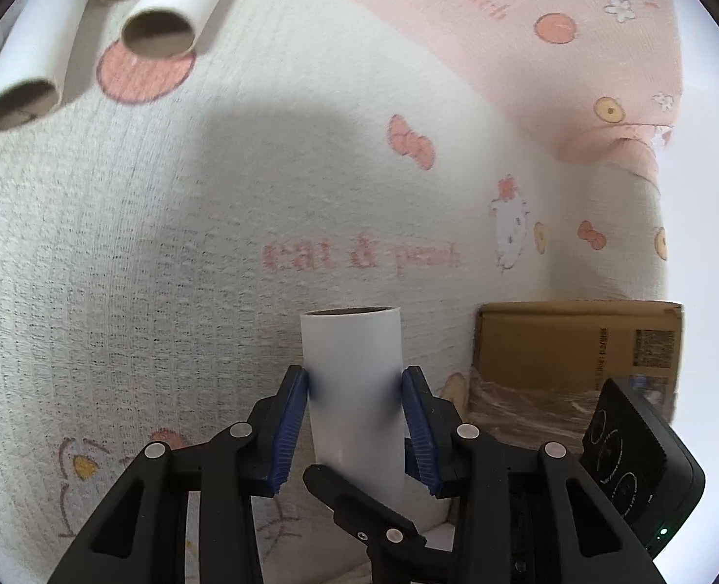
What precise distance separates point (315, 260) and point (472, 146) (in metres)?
0.236

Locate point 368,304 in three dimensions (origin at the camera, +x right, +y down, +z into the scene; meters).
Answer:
(0.005, 0.008, 0.182)

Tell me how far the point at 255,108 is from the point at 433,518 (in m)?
0.370

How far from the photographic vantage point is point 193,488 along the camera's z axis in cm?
6.3

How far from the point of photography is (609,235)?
372 mm

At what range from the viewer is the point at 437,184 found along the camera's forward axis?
234 millimetres

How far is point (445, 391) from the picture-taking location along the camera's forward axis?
235 millimetres

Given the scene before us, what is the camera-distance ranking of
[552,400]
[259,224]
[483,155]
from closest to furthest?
1. [259,224]
2. [552,400]
3. [483,155]

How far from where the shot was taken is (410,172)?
211 mm

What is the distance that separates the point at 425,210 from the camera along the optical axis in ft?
0.725

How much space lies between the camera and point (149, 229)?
0.103 metres

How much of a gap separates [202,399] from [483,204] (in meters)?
0.299

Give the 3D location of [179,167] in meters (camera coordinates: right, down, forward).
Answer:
(-0.082, -0.057, 0.110)

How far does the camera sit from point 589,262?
1.319ft

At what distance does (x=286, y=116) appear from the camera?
0.476ft

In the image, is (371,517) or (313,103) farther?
(313,103)

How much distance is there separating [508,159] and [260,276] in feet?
1.211

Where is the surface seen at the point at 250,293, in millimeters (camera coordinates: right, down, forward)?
(-51, 1, 135)

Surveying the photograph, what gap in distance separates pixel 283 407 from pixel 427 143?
8.97 inches

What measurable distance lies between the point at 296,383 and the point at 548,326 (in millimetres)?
207

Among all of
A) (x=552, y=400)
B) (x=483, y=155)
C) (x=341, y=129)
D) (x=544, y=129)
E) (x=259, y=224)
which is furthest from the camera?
(x=544, y=129)

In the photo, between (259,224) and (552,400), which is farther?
(552,400)

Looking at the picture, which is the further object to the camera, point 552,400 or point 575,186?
point 575,186
